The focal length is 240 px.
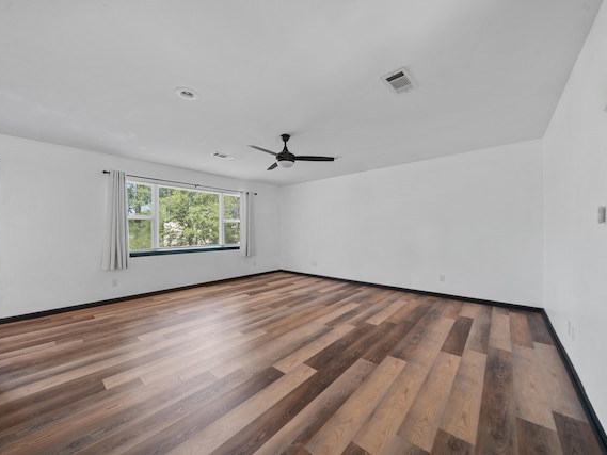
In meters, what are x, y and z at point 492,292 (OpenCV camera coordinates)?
(2.89, 0.99, 3.63)

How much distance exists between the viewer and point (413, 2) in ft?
4.34

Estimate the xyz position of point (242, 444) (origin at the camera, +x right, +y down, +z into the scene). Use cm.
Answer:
(-33, 120, 134)

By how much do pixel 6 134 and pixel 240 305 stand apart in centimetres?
382

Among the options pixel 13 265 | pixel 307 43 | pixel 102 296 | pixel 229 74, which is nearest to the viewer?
pixel 307 43

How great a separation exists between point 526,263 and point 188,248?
19.2ft

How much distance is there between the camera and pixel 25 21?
1485 mm

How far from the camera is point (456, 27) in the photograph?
1468mm

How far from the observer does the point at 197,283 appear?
5171 millimetres

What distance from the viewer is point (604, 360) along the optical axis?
131 cm

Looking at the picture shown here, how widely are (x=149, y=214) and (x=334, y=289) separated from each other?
3.82 meters

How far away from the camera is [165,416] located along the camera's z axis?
1.57 meters

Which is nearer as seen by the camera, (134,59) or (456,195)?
(134,59)

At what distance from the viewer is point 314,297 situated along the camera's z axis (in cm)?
421

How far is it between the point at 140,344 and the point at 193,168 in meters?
3.45

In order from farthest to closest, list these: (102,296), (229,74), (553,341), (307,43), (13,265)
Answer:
(102,296), (13,265), (553,341), (229,74), (307,43)

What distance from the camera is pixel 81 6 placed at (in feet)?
4.53

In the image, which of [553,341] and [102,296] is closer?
[553,341]

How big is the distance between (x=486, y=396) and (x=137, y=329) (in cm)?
351

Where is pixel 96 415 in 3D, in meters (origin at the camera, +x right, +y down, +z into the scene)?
(-1.33, 1.21, 1.59)

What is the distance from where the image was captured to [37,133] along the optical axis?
3.19 m

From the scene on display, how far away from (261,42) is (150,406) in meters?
2.55

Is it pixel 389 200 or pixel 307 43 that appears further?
pixel 389 200
